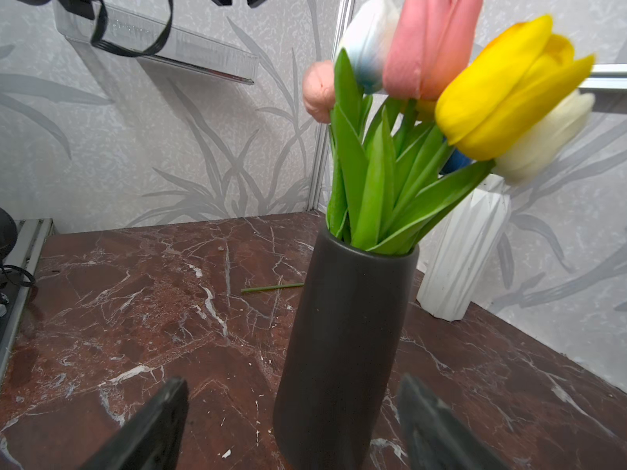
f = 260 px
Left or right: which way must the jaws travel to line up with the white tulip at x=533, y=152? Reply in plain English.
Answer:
With respect to the fingers, the white tulip at x=533, y=152 is located on the right.
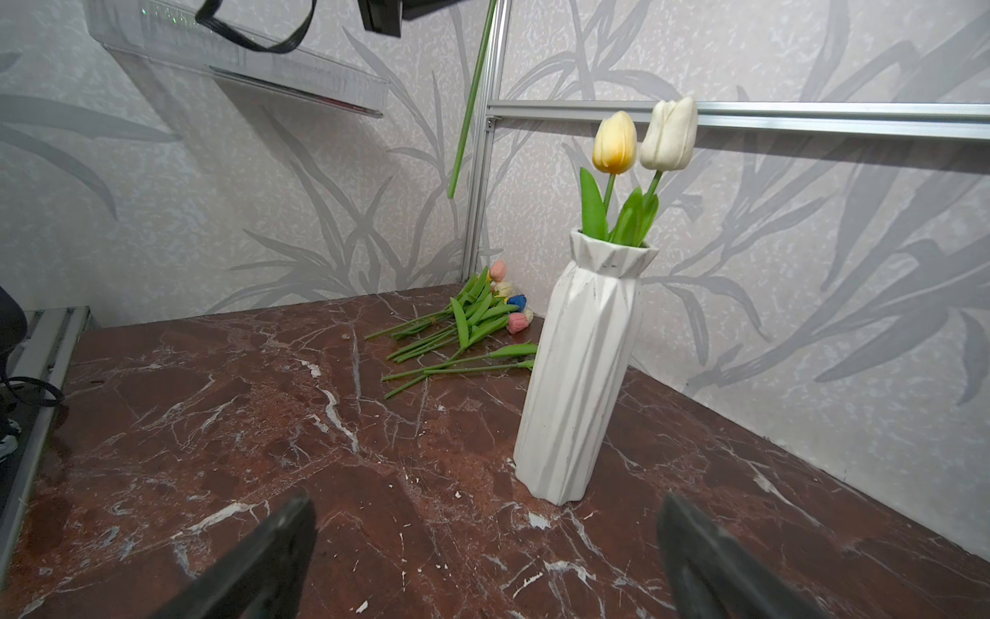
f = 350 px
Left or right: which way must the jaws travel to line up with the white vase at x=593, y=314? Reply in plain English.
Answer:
With respect to the fingers, the white vase at x=593, y=314 is located on the right.
